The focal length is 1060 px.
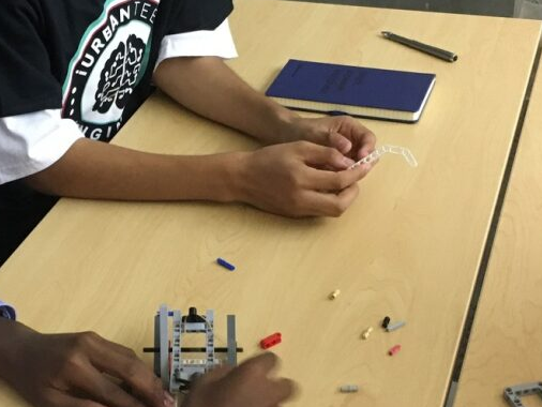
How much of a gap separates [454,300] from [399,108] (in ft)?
1.45

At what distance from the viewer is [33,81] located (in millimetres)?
1363

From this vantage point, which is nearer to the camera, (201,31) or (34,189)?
(34,189)

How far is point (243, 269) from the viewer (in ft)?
4.10

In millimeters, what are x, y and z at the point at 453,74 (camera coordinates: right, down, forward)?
(281, -201, 1702)

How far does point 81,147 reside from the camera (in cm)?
138

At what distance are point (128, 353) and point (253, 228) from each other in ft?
1.08

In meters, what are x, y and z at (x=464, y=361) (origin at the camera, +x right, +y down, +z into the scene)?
(0.20, 0.16, 1.12)

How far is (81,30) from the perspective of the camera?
4.94 feet

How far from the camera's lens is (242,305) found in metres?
1.18

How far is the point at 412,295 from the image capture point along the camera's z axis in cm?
121

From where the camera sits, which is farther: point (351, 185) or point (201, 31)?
point (201, 31)

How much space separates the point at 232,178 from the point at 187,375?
37 cm

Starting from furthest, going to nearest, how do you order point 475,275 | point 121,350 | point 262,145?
1. point 262,145
2. point 475,275
3. point 121,350

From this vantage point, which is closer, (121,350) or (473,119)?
(121,350)

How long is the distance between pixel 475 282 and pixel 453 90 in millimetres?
495

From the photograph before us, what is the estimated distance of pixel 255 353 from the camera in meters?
1.11

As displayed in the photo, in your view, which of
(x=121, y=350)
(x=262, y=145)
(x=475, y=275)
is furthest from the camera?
(x=262, y=145)

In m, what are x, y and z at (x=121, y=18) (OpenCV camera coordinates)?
(-0.23, -0.28, 1.59)

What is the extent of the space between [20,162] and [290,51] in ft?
1.94

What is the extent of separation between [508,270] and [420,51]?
2.00ft

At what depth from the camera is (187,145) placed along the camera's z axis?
153 centimetres

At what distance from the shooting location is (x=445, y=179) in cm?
143
